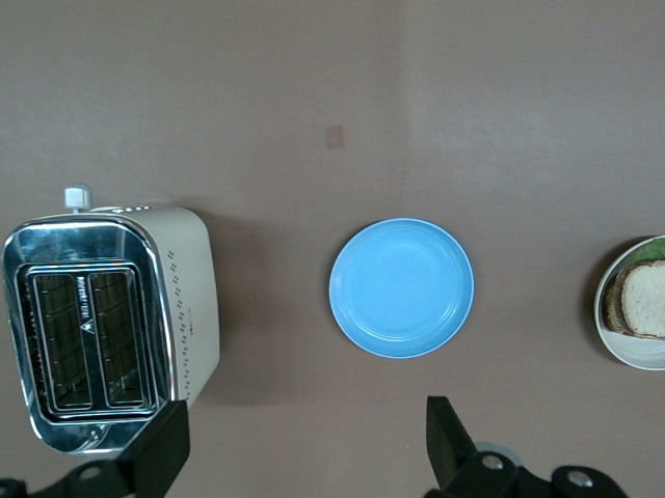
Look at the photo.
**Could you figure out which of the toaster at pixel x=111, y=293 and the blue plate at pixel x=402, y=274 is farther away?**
I'd go with the blue plate.

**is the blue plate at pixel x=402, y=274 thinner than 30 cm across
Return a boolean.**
true

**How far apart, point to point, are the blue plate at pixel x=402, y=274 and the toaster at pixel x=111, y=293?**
Somewhere around 36 cm.

